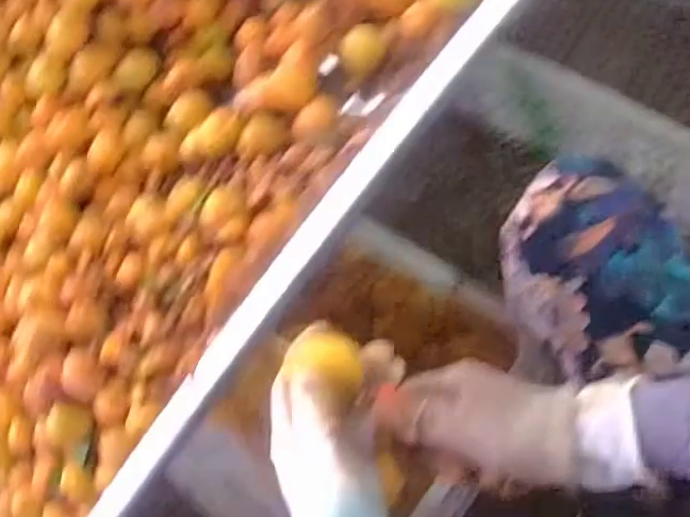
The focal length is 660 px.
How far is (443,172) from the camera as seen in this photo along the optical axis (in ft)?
3.152

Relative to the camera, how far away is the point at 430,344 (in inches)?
28.34

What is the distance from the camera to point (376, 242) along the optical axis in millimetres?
685

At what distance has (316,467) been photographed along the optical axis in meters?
0.359

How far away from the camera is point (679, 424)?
294mm

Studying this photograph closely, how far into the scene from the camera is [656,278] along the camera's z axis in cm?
39.7

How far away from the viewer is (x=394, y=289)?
0.776 metres

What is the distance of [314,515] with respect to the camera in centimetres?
35.5

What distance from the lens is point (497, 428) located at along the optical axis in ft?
1.082
